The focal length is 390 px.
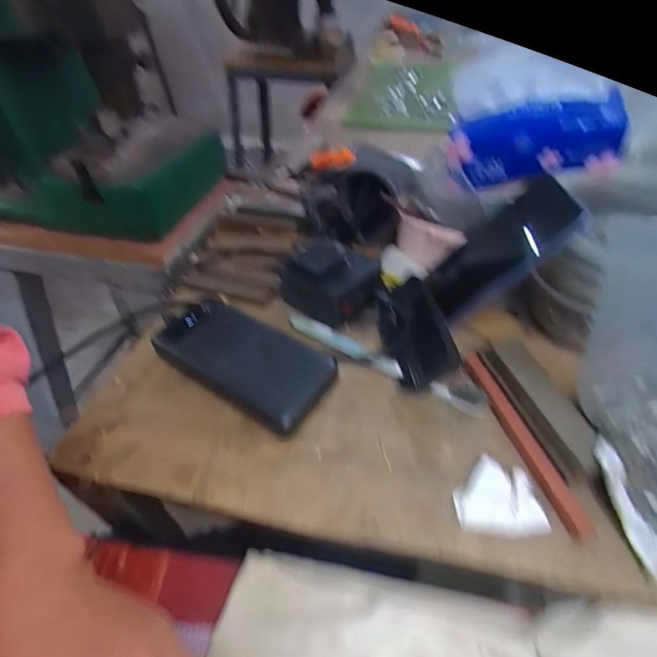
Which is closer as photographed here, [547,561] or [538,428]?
[547,561]

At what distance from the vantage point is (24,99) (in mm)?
500

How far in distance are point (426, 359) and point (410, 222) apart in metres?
0.147

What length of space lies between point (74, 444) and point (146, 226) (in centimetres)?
34.5

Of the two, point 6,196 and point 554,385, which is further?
point 6,196

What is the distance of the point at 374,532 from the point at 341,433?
72 mm

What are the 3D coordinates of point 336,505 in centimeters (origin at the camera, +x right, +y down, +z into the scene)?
(0.5, 11.8, 25.9)

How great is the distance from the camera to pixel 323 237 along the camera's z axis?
16.20 inches

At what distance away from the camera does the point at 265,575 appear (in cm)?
25.1

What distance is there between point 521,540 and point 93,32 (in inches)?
26.70

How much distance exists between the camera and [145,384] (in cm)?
33.5

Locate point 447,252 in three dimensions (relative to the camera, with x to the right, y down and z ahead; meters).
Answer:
(0.115, -0.074, 0.378)

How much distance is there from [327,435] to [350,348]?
8.2cm

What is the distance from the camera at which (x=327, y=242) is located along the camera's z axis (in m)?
0.400

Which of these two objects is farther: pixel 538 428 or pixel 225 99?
pixel 225 99

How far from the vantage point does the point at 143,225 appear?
54.1cm

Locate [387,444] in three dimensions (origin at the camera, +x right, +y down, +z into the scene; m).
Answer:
(0.044, 0.085, 0.287)

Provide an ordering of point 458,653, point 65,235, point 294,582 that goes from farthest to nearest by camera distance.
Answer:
1. point 65,235
2. point 294,582
3. point 458,653

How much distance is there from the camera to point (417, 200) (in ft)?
1.329

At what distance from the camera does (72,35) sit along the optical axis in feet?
1.548

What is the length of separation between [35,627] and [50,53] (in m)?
0.595

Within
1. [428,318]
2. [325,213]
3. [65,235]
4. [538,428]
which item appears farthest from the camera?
[65,235]

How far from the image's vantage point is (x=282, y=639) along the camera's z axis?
0.749ft
